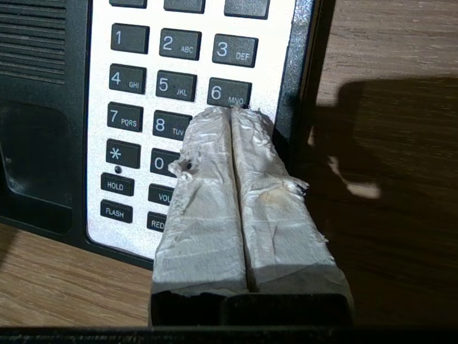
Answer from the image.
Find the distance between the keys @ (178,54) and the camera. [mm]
Looks like 131 mm.
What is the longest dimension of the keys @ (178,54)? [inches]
Around 0.6 in long.
